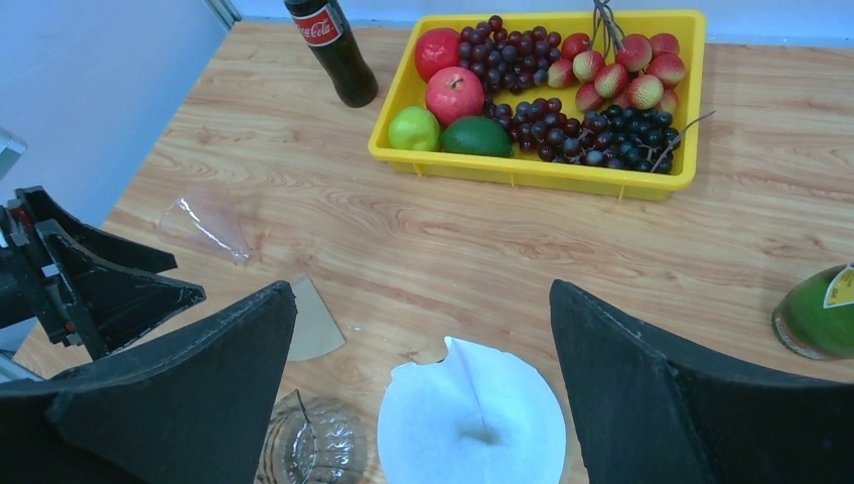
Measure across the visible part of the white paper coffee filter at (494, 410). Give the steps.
Physical span ≈ 10.3 cm
Endpoints: (381, 410), (560, 410)
Span in pixels = 560 − 381 = 179 px
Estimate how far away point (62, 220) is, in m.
0.352
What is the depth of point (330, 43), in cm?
56.7
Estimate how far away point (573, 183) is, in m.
0.500
